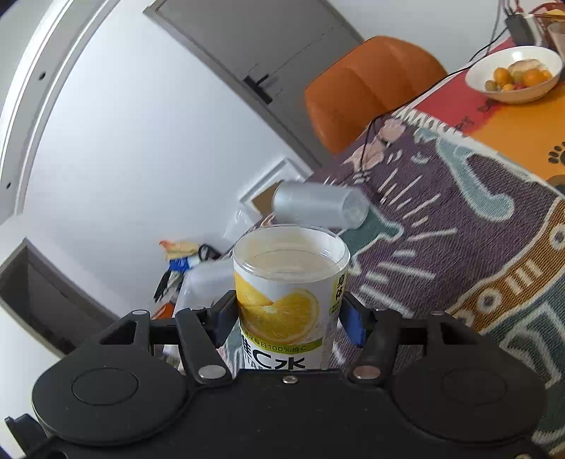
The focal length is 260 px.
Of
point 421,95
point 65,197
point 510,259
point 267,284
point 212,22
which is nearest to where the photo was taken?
point 267,284

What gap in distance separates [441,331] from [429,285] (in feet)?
0.500

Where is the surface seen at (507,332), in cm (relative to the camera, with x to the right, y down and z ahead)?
(15.3, 7.0, 12.9)

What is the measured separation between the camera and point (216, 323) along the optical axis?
9.6cm

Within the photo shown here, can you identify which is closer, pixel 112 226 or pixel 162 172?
pixel 162 172

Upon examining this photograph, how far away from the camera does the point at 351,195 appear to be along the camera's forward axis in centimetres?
32.7

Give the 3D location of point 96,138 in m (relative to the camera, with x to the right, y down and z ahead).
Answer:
(-1.420, -0.701, 1.454)

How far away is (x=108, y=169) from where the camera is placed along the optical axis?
1.583m

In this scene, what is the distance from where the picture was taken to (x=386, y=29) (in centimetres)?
97.6

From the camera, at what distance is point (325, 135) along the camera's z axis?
68.9 cm

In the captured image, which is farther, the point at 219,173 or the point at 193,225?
the point at 193,225

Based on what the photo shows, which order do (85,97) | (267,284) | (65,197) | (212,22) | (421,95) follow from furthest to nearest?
(65,197) > (85,97) > (212,22) > (421,95) > (267,284)

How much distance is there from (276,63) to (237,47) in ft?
0.879

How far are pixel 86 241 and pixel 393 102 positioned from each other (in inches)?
96.90

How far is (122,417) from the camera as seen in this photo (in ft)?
0.112

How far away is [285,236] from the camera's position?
0.419 feet

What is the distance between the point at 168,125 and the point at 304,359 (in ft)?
5.866

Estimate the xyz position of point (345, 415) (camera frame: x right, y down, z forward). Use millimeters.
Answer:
(11, 36, 43)

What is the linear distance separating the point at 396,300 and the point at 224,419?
0.722 ft

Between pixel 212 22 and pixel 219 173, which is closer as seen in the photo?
pixel 212 22

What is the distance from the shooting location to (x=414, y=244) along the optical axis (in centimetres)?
25.4

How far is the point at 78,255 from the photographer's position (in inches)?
74.72

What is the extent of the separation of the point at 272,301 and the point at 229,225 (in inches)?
66.79
